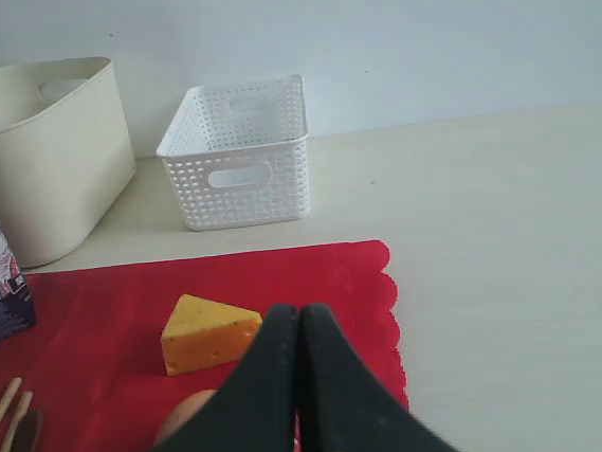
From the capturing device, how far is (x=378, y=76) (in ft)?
2.12

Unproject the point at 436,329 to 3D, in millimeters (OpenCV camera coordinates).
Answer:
(97, 74, 380)

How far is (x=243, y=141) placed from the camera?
2.256 ft

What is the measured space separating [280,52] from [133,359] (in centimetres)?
40.5

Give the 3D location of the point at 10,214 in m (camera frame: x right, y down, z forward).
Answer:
(-0.261, -0.011, 0.469)

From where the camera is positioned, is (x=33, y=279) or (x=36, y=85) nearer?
(x=33, y=279)

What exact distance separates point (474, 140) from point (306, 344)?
22.90 inches

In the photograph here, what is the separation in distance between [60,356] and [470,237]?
348 millimetres

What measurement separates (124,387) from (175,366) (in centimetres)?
3.6

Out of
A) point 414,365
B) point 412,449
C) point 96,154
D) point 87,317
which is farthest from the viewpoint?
point 96,154

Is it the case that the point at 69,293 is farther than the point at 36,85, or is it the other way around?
the point at 36,85

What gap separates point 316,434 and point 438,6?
61.6 centimetres

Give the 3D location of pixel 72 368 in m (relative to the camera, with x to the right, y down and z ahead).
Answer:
(-0.166, 0.103, 0.386)

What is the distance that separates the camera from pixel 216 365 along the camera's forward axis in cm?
37.3

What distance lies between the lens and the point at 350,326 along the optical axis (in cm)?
38.6

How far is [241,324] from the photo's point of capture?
362mm

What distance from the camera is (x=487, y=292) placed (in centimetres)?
40.6

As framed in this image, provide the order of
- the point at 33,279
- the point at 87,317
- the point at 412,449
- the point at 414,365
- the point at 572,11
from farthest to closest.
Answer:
the point at 572,11
the point at 33,279
the point at 87,317
the point at 414,365
the point at 412,449

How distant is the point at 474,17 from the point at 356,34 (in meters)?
0.14

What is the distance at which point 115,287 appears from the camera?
0.46 meters

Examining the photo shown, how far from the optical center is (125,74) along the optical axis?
25.31 inches

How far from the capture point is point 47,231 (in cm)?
49.2

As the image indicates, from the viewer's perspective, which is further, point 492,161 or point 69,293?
point 492,161
